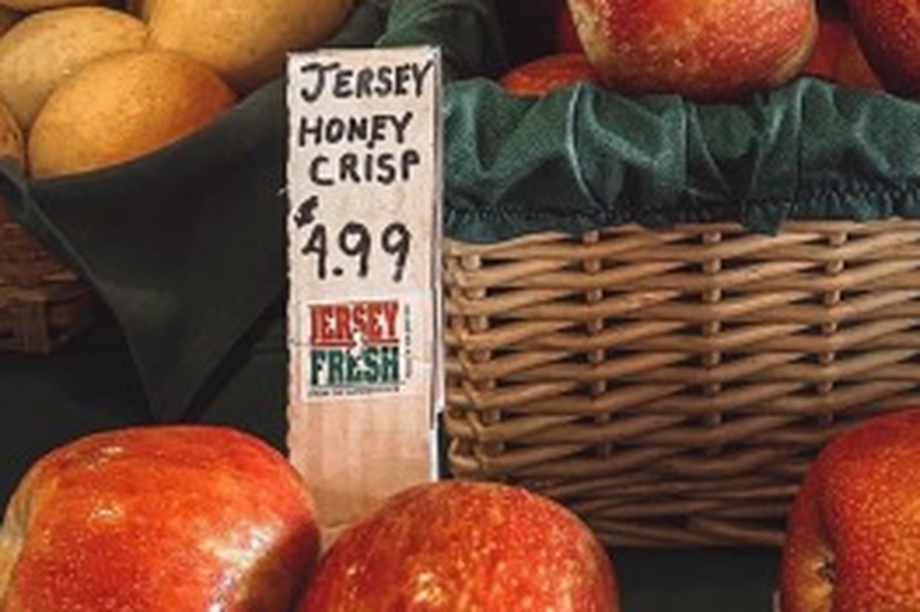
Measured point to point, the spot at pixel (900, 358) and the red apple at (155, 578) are 31 cm apart.
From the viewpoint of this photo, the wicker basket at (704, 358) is 98 cm away.
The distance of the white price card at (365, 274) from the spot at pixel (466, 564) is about 14 cm.
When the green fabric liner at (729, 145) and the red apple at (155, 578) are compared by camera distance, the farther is the green fabric liner.
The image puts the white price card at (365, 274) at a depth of 90 cm.
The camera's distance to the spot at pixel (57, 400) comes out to 111 cm.
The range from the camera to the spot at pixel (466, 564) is 80 cm.
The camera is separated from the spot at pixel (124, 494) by 81 cm.
